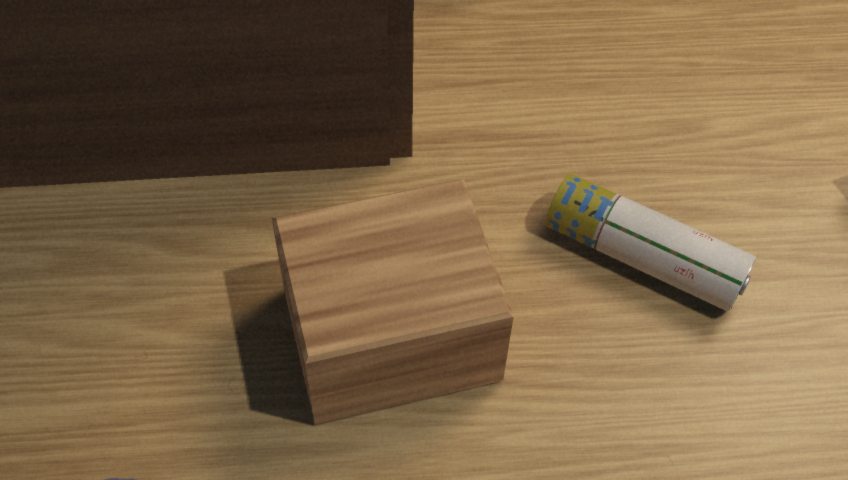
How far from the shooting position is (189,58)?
35.5cm

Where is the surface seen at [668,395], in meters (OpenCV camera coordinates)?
(0.080, 0.051, 0.357)

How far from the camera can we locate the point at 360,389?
1.104 feet

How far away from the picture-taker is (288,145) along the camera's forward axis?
15.56 inches

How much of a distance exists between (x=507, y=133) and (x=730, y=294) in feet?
0.35

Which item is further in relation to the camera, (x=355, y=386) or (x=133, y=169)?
(x=133, y=169)

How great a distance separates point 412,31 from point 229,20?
0.06m

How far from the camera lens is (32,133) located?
378 millimetres

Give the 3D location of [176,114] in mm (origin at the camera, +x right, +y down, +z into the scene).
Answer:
(-86, -43, 376)

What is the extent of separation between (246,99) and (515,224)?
10.6 cm

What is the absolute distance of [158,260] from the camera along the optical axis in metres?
0.38

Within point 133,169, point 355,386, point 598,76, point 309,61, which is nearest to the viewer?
point 355,386

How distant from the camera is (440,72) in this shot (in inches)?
17.20

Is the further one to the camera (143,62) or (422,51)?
(422,51)

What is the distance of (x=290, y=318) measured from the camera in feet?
1.22

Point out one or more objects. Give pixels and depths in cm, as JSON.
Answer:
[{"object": "battery", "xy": [650, 241], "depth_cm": 36.9}]

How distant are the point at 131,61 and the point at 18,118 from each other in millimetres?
50

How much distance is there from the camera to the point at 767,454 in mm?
346
